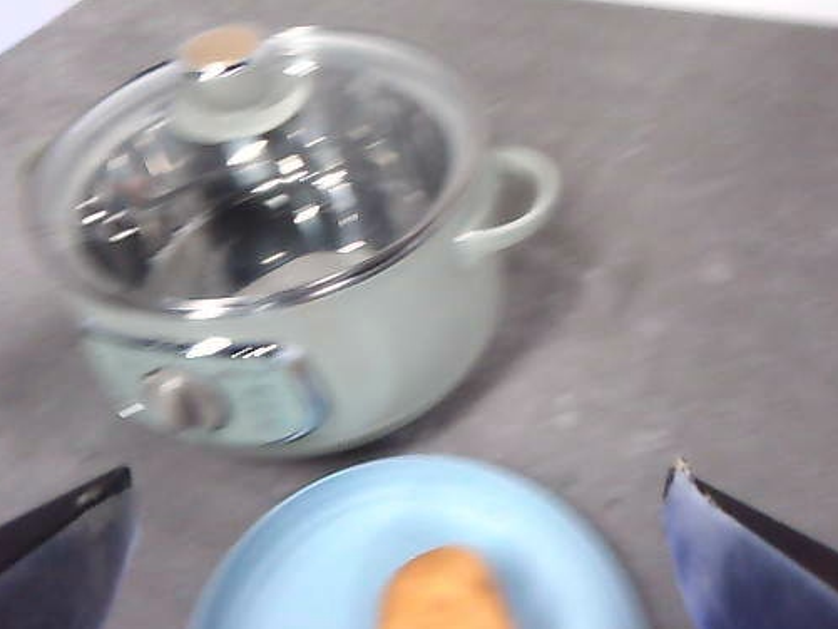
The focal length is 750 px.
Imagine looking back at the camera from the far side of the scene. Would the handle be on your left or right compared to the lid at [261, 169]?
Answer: left
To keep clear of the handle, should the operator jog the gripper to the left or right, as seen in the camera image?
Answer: left
